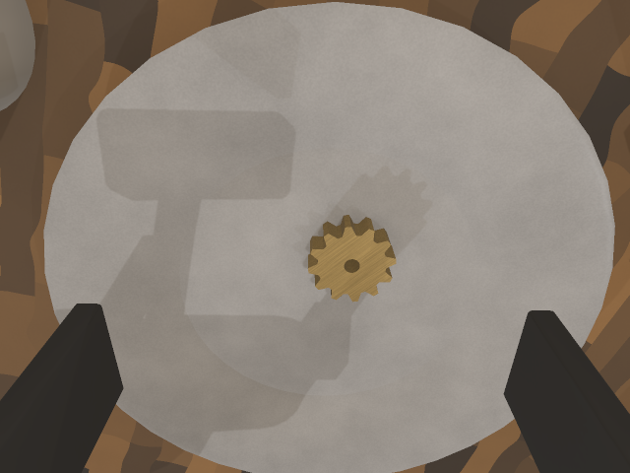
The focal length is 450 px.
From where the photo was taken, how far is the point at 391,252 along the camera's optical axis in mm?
186

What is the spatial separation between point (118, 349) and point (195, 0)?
150 millimetres

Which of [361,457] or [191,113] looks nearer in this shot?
[191,113]

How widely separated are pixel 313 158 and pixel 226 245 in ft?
0.18

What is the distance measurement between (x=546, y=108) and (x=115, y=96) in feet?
0.47

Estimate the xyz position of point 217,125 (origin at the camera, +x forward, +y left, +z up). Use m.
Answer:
(0.160, 0.035, 0.040)

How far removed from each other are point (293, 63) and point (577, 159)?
0.349ft

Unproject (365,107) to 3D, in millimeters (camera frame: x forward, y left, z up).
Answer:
(158, -18, 46)

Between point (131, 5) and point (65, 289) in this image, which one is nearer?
point (131, 5)

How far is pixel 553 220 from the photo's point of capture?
0.18 meters

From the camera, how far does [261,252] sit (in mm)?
193

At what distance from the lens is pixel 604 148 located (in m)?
0.18

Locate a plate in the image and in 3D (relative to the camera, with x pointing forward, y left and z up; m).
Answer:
(295, 154), at (0.172, 0.007, 0.032)

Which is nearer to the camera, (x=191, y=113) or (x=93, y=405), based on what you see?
(x=93, y=405)

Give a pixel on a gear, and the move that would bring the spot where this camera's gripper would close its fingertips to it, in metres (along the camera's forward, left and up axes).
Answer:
(347, 247), offset (0.087, -0.013, 0.020)

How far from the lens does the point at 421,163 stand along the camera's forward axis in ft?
0.57

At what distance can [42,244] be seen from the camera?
19.4 centimetres

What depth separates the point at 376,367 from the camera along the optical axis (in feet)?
0.74

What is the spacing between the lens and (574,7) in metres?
0.15
